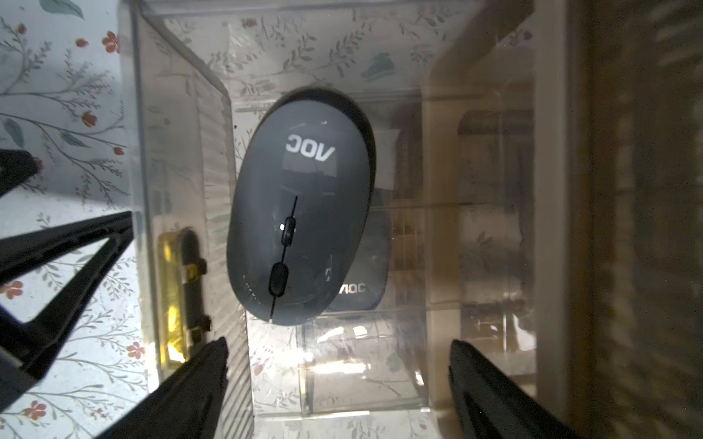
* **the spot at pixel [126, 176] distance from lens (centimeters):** 20
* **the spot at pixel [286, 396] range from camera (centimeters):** 22
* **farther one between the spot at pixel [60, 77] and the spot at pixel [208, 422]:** spot at pixel [60, 77]
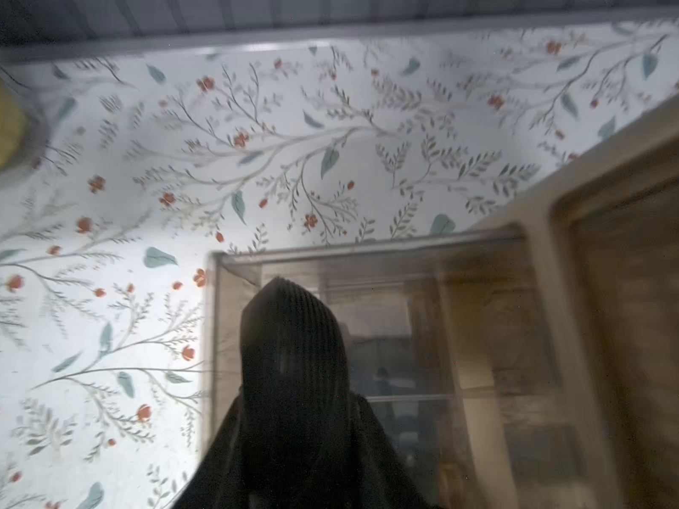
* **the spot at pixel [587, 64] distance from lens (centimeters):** 33
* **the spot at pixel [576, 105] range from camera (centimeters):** 31
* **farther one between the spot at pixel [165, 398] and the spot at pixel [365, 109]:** spot at pixel [365, 109]
